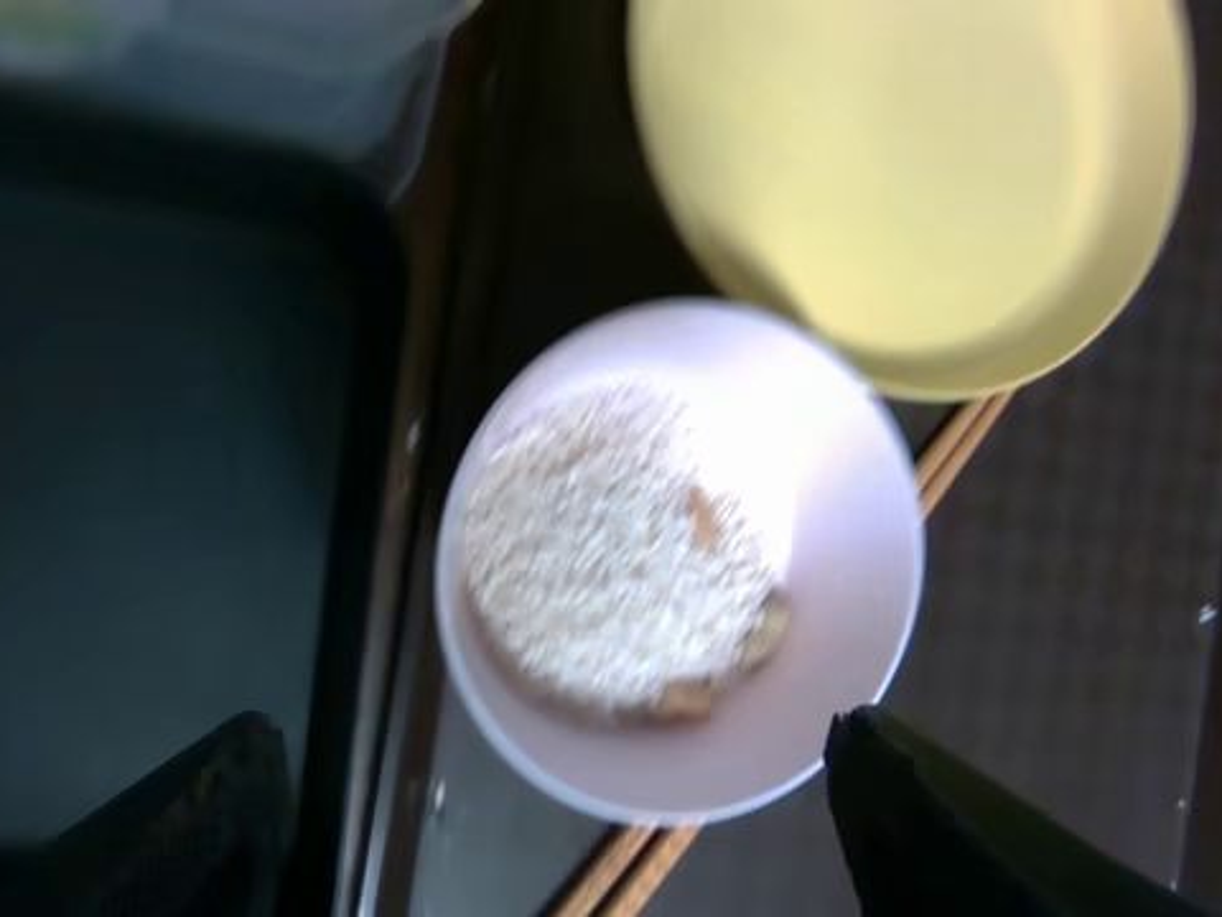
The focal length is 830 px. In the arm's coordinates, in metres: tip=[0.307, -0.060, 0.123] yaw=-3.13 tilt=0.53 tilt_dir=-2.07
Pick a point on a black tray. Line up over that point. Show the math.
Black tray: at (70, 296)
Spot straight below the gripper: (440, 621)
Gap right in the image ≈ -0.084 m
Gap up in the image ≈ 0.072 m
Image right, in the arm's axes = (cos(yaw), sin(yaw)) = (cos(-3.13), sin(-3.13)) = (-1.000, -0.012)
Image up, in the arm's axes = (-sin(yaw), cos(yaw)) = (0.012, -1.000)
Move = gap right * image right + gap up * image up = -0.084 * (-1.000, -0.012) + 0.072 * (0.012, -1.000) = (0.085, -0.071) m
New position = tip + move = (0.307, -0.060) + (0.085, -0.071) = (0.392, -0.131) m
Distance to move = sqrt(0.085^2 + (-0.071)^2) = 0.111 m
Lined up to begin with (within 0.02 m)? 0.111 >= 0.02, so no
